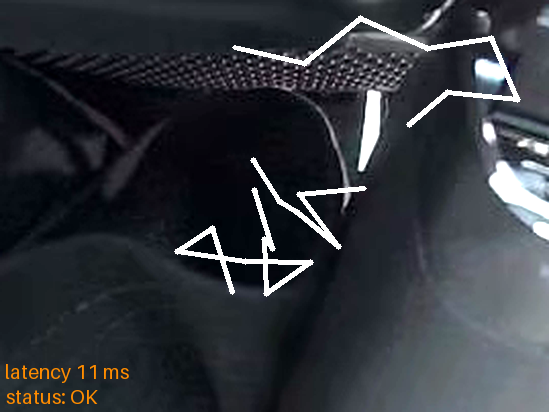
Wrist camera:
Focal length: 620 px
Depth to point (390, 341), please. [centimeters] Estimated at 6.4 cm.
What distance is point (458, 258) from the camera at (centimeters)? 5.7 cm, roughly.
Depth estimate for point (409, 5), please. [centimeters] 5.8 cm.
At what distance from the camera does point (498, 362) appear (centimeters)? Point (498, 362) sits about 6.0 cm away.
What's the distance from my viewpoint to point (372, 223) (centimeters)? 6.7 cm from the camera.
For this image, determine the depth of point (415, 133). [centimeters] Point (415, 133) sits about 6.2 cm away.
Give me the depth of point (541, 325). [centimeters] Depth: 5.7 cm.
